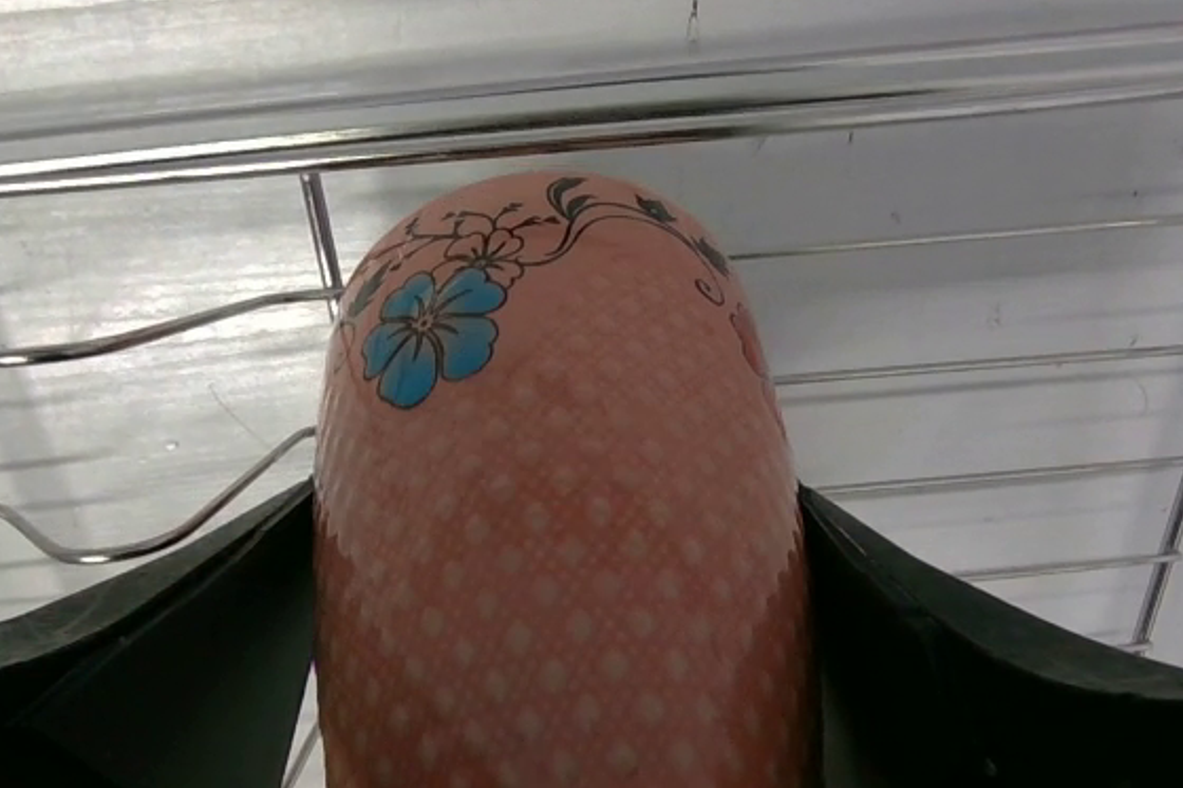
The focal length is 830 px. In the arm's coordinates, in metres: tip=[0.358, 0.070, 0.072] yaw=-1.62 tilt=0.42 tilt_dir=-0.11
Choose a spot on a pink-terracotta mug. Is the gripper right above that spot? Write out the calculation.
Pink-terracotta mug: pixel (567, 529)
Spot straight below the gripper: (557, 364)
Error right in the image ≈ 0.003 m
Error up in the image ≈ 0.029 m (measured parallel to the ground, though from here the point appears below the landing spot)
Image right, in the arm's axes = (cos(yaw), sin(yaw)) = (cos(-1.62), sin(-1.62)) = (-0.049, -0.999)
Image up, in the arm's axes = (-sin(yaw), cos(yaw)) = (0.999, -0.049)
Move = error right × image right + error up × image up = 0.003 × (-0.049, -0.999) + 0.029 × (0.999, -0.049) = (0.029, -0.004) m
New position = tip + move = (0.358, 0.070) + (0.029, -0.004) = (0.387, 0.066) m
Distance to move = √(0.029² + (-0.004)²) = 0.029 m
Lined up (within 0.02 m)? 0.029 ≥ 0.02, so no
